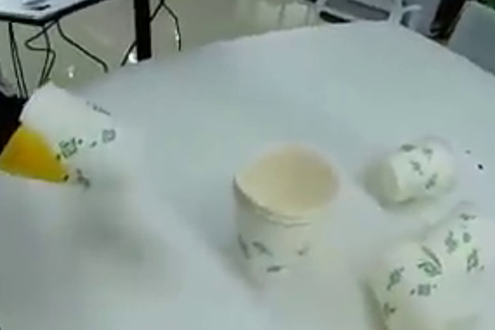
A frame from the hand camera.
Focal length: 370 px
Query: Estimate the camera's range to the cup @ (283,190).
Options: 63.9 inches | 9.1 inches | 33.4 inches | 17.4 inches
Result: 9.1 inches
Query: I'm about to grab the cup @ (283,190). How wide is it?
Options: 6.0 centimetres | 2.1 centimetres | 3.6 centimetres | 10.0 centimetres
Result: 6.0 centimetres
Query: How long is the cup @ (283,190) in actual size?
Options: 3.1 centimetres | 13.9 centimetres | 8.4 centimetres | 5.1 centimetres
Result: 8.4 centimetres
